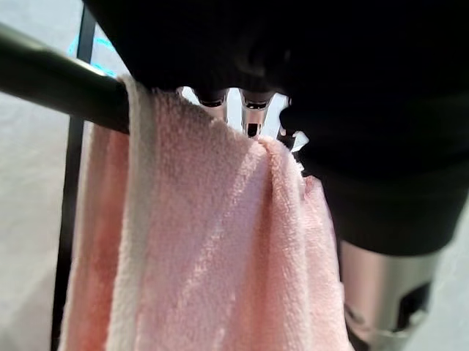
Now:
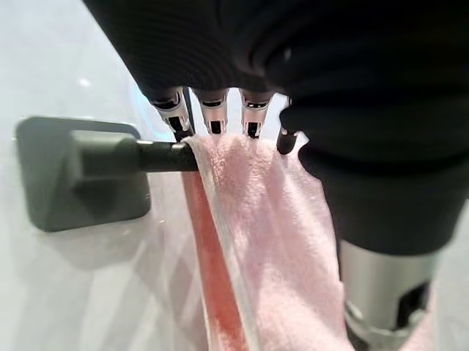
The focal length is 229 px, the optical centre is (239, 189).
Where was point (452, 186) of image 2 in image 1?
on the gripper
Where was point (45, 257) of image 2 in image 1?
out of view
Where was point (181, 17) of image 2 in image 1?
on the gripper
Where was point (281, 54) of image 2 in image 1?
on the gripper
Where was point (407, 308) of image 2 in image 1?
on the gripper
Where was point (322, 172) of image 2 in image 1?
on the gripper
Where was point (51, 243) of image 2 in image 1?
out of view
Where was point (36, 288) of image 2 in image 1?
out of view
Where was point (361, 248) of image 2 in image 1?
on the gripper
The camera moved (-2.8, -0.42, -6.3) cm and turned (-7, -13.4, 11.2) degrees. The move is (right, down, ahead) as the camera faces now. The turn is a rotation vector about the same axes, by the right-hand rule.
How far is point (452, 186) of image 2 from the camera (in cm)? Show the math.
In image 1: it moves with the camera, so can't triangulate
Depth ≈ 5.0 cm
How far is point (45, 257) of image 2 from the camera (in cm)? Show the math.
In image 1: out of view, so can't triangulate
Depth ≈ 12.7 cm
